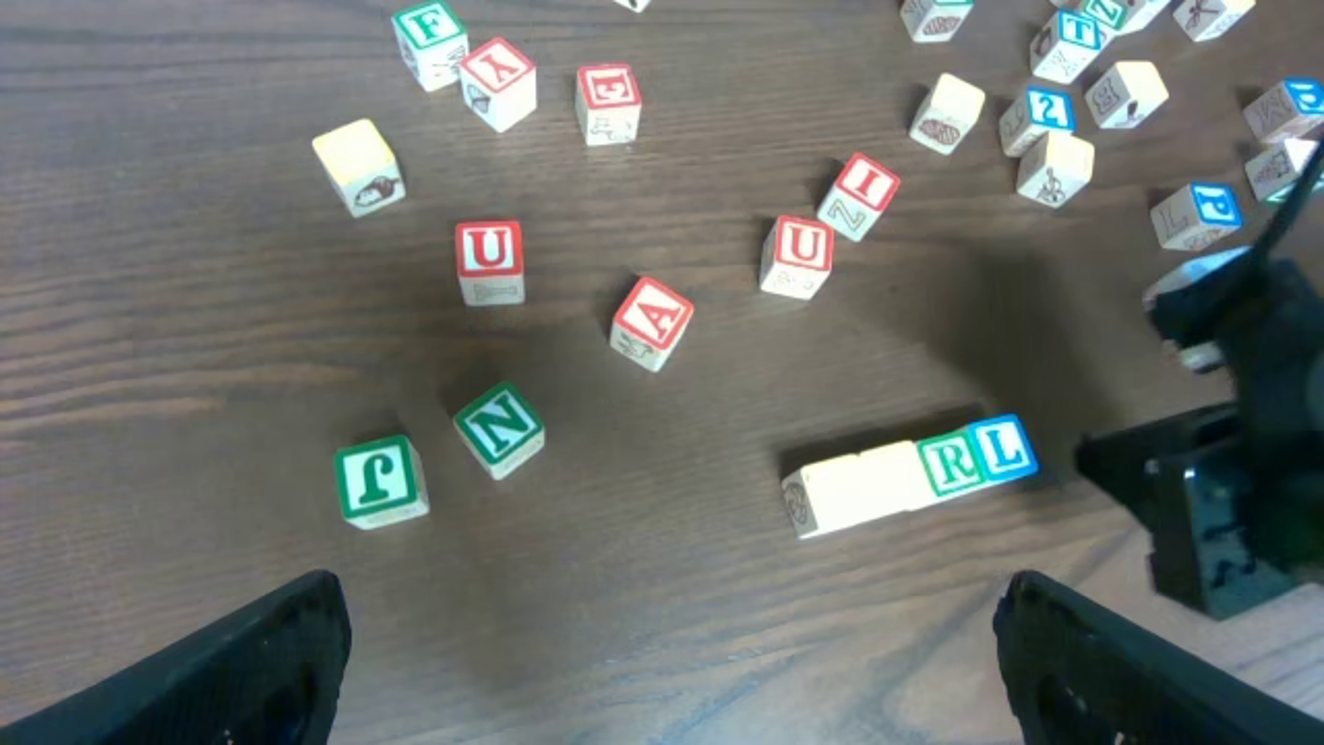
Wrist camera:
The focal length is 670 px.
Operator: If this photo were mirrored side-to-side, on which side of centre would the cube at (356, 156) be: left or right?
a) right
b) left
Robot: a
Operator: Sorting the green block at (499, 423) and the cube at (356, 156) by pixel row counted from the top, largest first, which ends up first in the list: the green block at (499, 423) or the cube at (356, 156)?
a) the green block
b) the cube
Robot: a
